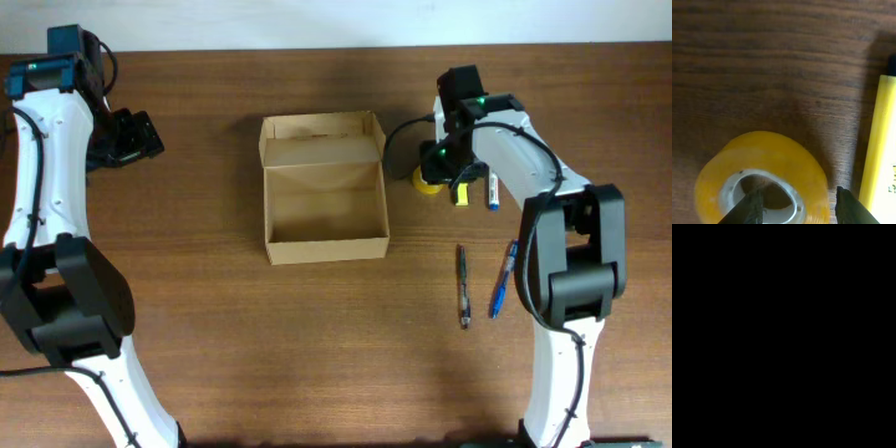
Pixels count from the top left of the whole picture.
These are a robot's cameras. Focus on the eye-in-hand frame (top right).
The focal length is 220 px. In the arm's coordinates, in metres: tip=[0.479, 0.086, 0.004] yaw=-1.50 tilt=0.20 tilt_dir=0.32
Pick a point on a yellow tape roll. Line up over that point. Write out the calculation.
Yellow tape roll: at (790, 164)
Spot straight below the gripper: (799, 199)
Error right in the picture: about -0.004 m
Error up in the picture: about 0.019 m
Picture right, in the arm's axes = (cos(yaw), sin(yaw)) = (cos(-1.50), sin(-1.50)) = (0.071, -0.997)
Picture up, in the arm's axes = (-sin(yaw), cos(yaw)) = (0.997, 0.071)
Move = error right * picture right + error up * picture up = -0.004 * (0.071, -0.997) + 0.019 * (0.997, 0.071) = (0.019, 0.005) m
New position = tip + move = (0.479, 0.086) + (0.019, 0.005) = (0.498, 0.091) m
Length of the move = sqrt(0.019^2 + 0.005^2) = 0.01965 m
Already lined up (within 0.02 m)? 0.01965 < 0.02, so yes
